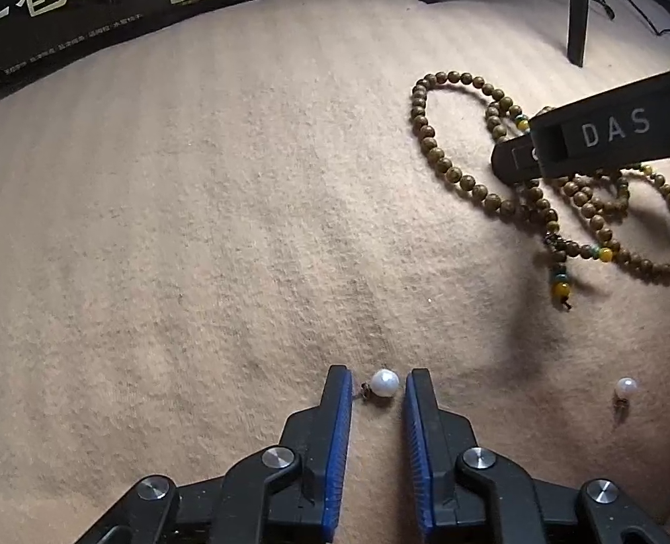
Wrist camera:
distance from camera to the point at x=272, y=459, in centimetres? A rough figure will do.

approx. 8 centimetres

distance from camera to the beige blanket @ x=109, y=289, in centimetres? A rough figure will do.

approx. 14 centimetres

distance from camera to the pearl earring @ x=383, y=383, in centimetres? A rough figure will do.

approx. 12 centimetres

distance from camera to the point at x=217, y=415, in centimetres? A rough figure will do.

approx. 12 centimetres

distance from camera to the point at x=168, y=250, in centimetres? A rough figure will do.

approx. 14 centimetres

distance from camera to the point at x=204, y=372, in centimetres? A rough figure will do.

approx. 12 centimetres

